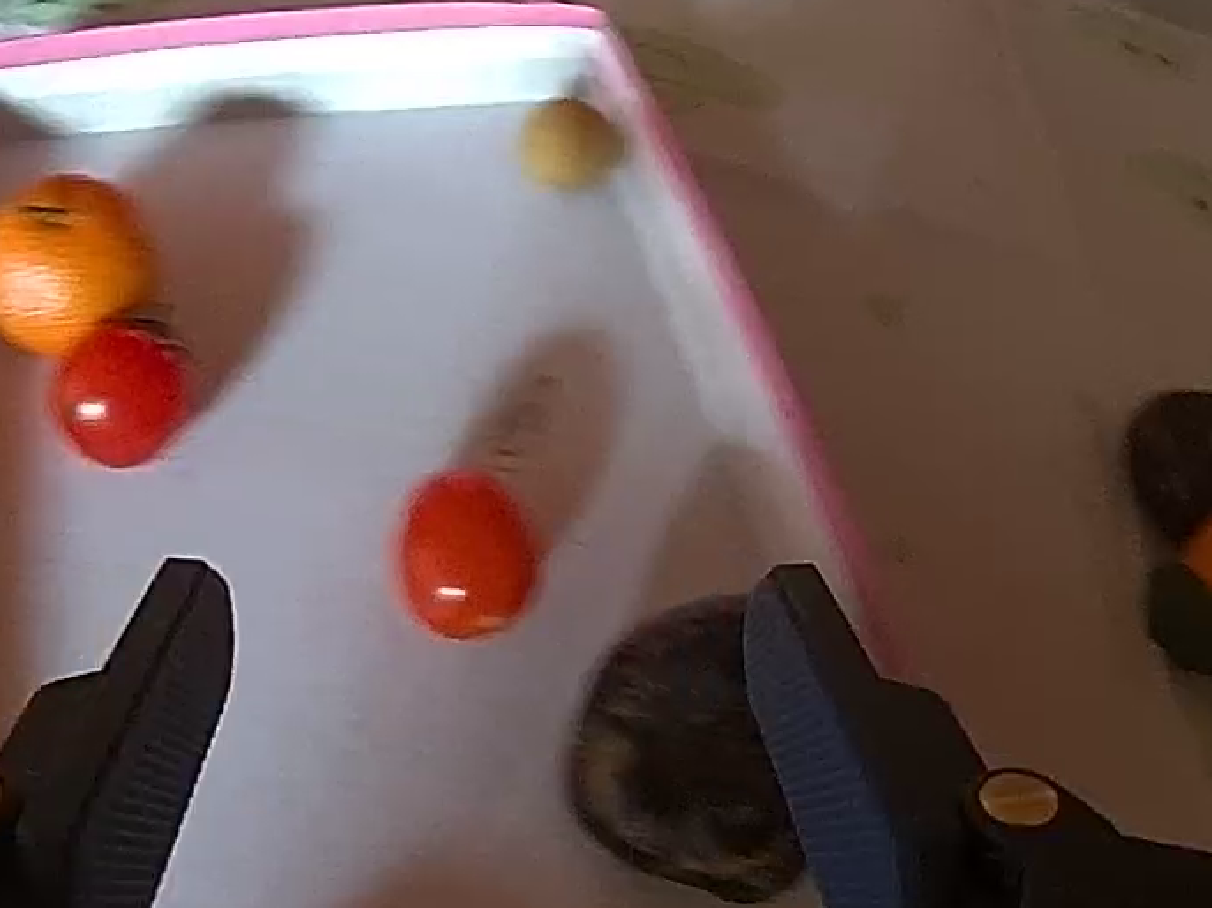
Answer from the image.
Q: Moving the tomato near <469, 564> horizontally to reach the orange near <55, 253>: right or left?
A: left
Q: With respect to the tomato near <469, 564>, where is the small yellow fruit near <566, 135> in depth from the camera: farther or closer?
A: farther
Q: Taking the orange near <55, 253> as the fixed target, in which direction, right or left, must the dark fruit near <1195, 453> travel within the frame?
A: left
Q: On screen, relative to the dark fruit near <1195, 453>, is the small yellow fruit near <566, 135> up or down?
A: up
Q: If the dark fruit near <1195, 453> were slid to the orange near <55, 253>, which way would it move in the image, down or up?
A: up
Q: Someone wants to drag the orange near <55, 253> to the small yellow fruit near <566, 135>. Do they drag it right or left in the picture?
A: right
